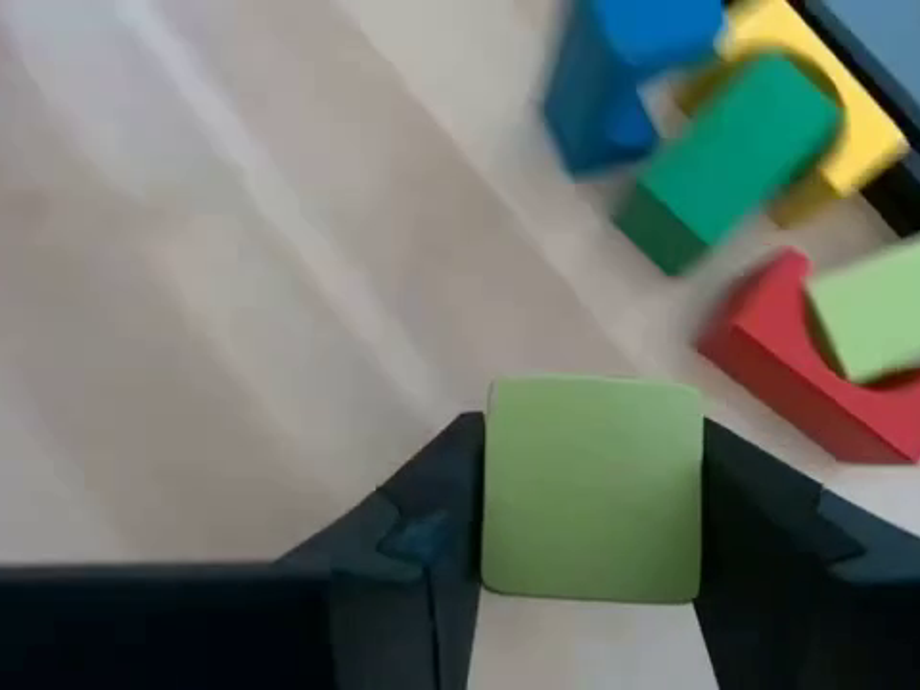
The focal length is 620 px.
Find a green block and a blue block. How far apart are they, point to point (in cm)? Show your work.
Green block: pixel (593, 439), depth ≈ 8.3 cm
Blue block: pixel (631, 39), depth ≈ 14.2 cm
Offset across the image ≈ 8.5 cm
Depth offset = 14.2 − 8.3 = 5.9 cm
Distance = √(offset across the image² + depth offset²) = √(8.5² + 5.9²) = 10.3 cm
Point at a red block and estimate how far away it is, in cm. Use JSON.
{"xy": [873, 422], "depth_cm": 16.0}
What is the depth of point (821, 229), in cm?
20.2
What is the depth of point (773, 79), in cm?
17.7
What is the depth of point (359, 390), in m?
0.179
